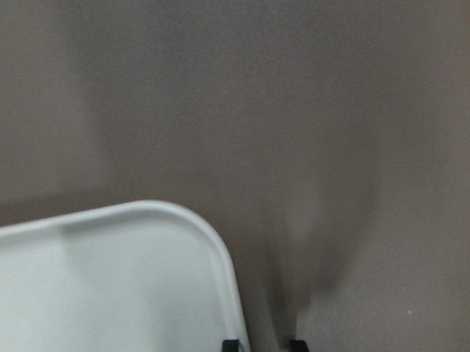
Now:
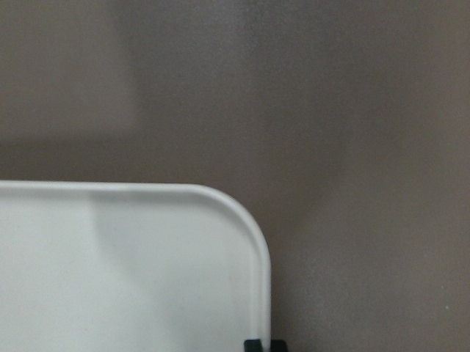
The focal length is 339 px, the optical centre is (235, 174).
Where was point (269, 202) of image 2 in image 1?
[187, 190]
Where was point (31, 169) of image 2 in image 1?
out of view
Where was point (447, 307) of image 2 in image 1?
[410, 313]
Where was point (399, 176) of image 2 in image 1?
[352, 154]
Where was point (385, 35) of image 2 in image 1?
out of view
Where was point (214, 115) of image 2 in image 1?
[108, 74]
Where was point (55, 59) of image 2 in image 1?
out of view
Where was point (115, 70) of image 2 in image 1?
out of view
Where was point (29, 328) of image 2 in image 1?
out of view
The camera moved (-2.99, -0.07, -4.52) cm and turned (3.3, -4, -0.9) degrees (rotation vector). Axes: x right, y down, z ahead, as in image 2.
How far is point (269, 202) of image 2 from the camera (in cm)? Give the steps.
Match in image 1: (187, 190)
Lens distortion: small
With the camera's turn undone = (187, 190) rotated by (-3.3, 4, 0.9) degrees = (210, 209)
Parallax in x = 210 - 269 = -59 px
Pixels from centre = 210 - 235 = -25 px
Depth = (focal length · move right - pixels from centre · move ahead) / parallax = (339 · (-2.99) - (-25) · (-4.52)) / (-59) = (-1013.61 - 113) / (-59) = -1126.61 / (-59) = 19.1 cm
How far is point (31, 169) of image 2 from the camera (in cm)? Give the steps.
Match in image 1: out of view, so can't triangulate
Depth by eye ≈ 20.1 cm
